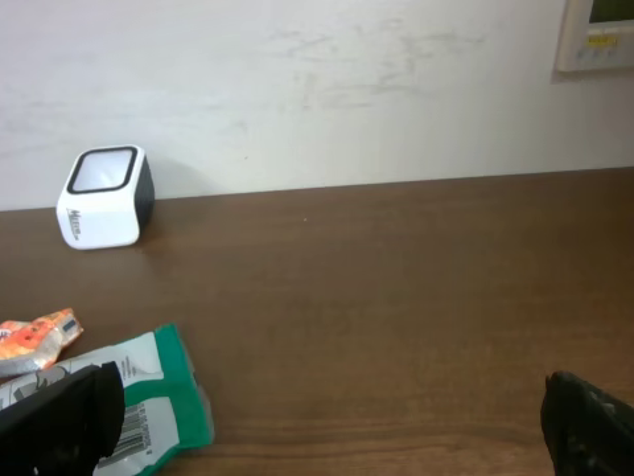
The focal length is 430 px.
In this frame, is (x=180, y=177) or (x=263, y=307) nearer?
(x=263, y=307)

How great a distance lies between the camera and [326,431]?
0.280 metres

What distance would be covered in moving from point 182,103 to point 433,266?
0.385 m

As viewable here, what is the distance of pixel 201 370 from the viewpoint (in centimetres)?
33.5

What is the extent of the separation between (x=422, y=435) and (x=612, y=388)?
0.463 feet

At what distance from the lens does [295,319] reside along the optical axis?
15.01 inches

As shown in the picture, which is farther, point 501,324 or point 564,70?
point 564,70

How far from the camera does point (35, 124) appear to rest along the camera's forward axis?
0.580m

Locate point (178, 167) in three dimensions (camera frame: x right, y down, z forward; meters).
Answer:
(-0.197, -0.101, 0.613)

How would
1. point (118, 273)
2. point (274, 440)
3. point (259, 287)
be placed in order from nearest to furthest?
1. point (274, 440)
2. point (259, 287)
3. point (118, 273)

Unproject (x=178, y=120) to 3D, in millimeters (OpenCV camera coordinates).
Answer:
(-186, -158, 579)

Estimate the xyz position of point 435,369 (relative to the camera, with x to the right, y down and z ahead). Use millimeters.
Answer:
(88, 98, 319)

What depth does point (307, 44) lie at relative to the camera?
1.741 ft

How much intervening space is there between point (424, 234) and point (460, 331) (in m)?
0.164

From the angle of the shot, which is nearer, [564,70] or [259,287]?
[259,287]

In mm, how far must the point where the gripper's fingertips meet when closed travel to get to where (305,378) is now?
236

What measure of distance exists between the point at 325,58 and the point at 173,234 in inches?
11.52

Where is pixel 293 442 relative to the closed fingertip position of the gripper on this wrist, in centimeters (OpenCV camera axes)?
(-1.6, 9.6, 18.0)

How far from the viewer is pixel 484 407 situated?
286 millimetres

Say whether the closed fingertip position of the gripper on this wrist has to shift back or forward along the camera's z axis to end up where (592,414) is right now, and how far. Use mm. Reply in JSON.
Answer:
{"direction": "back", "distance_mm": 18}

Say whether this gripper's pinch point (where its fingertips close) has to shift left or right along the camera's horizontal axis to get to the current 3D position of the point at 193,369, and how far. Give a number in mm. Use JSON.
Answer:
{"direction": "left", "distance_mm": 94}

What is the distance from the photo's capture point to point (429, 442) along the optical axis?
0.878ft

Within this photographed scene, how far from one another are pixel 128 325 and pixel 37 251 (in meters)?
0.226

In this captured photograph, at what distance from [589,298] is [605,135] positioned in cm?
33.4

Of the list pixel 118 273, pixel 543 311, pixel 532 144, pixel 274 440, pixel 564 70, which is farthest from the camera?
pixel 532 144

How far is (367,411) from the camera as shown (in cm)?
29.0

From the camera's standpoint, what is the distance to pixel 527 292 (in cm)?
39.0
